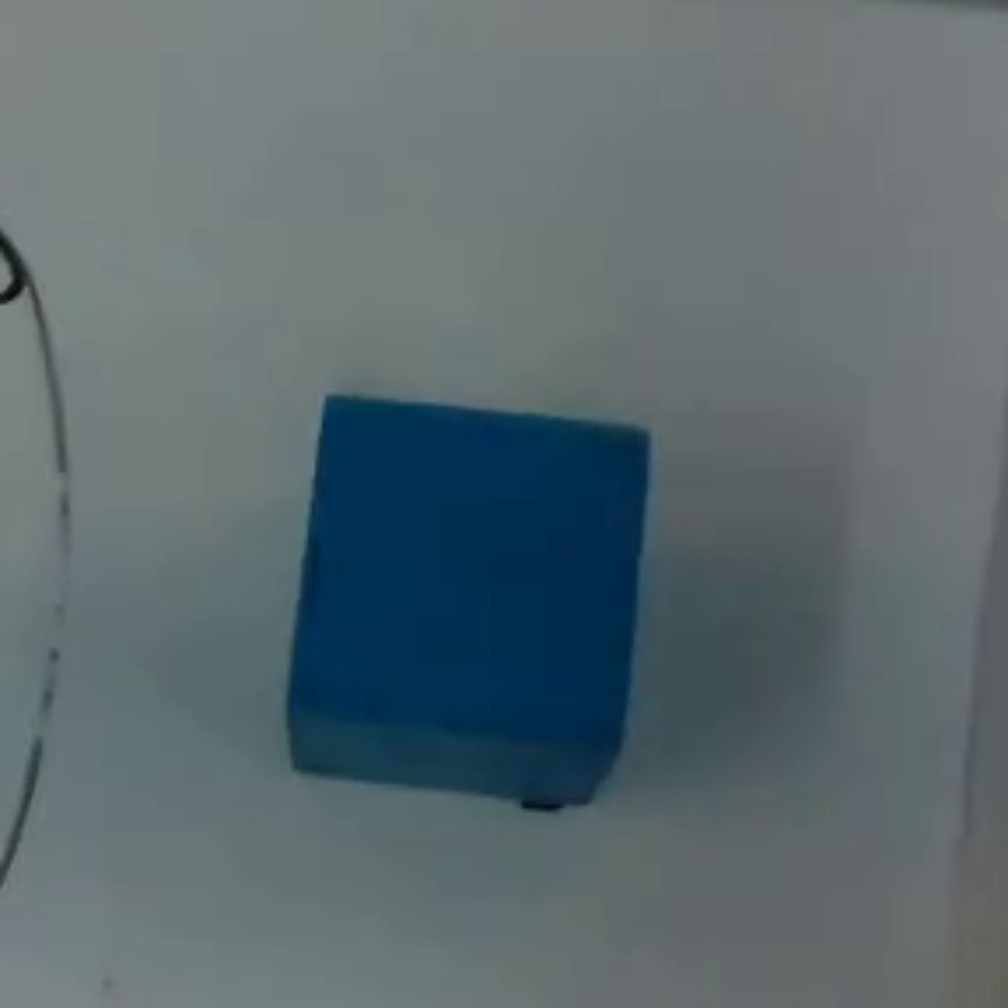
1. What does the blue cube at (474,540) measure across? Tell me briefly.
The blue cube at (474,540): about 4.8 cm.
2. distance camera the blue cube at (474,540)
Answer in a sentence.
I'd estimate 30.9 cm.
